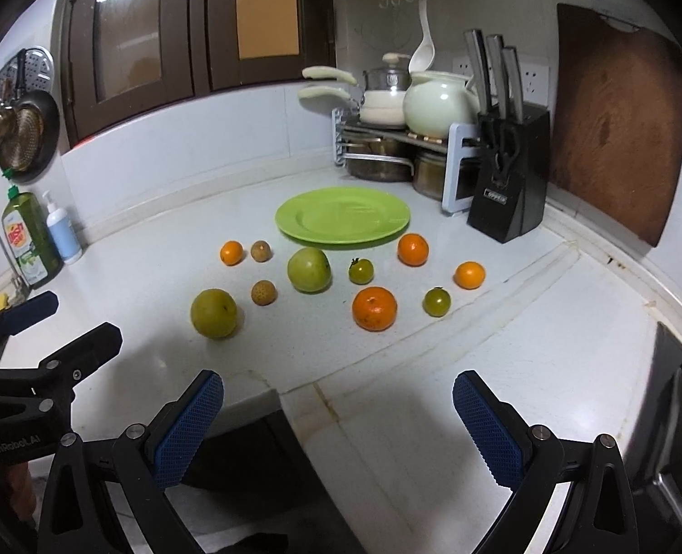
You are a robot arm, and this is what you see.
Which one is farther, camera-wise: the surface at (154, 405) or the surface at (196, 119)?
surface at (196, 119)

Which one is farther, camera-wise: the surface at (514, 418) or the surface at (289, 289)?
surface at (289, 289)

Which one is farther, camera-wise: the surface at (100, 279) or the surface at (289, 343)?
surface at (100, 279)

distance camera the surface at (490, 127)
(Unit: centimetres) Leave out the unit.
31.7

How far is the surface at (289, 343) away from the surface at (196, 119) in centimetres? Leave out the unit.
57.9

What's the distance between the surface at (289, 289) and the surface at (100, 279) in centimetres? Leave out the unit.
37.2

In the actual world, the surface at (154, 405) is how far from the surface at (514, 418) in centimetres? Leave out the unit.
27.0

